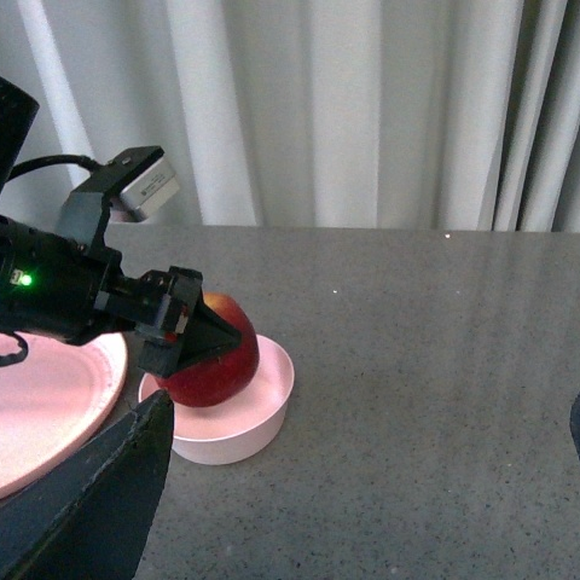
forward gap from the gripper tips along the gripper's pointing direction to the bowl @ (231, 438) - 0.174 metres
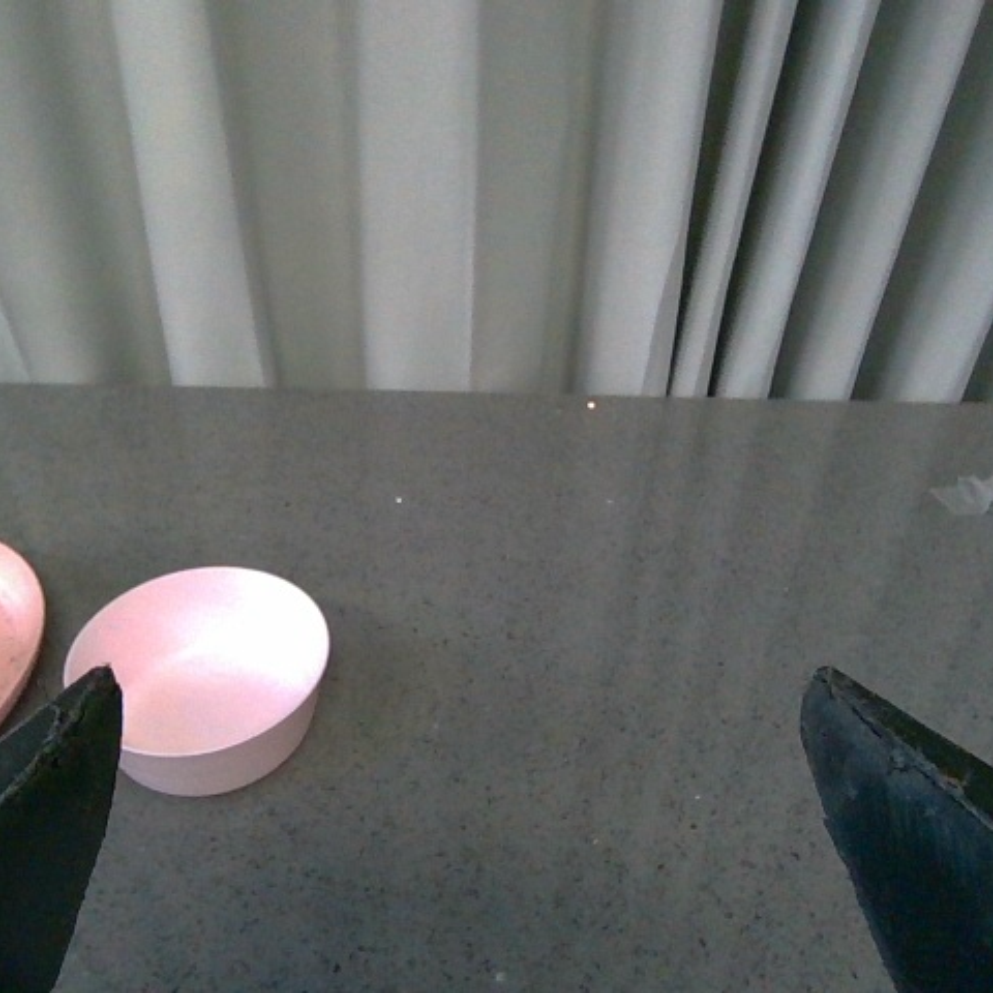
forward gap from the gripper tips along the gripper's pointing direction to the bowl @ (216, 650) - 0.272 metres
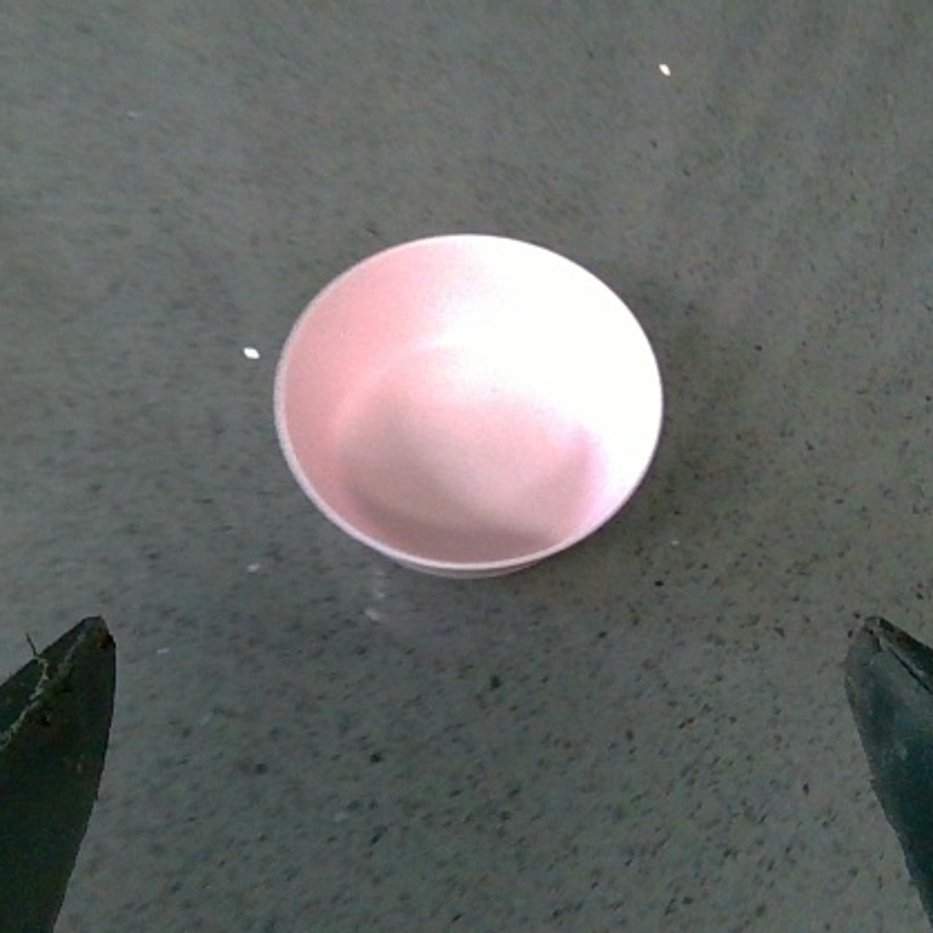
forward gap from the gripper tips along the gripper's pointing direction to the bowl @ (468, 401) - 0.218 metres
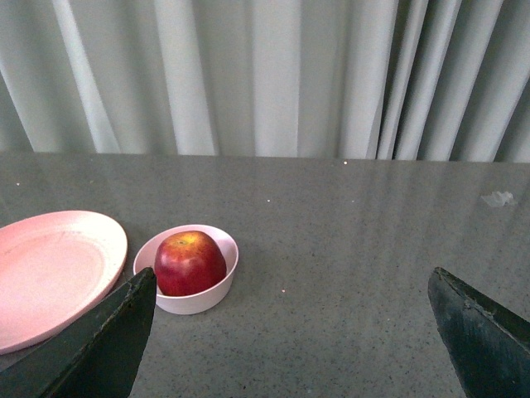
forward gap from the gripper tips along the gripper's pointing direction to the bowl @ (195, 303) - 0.173 metres
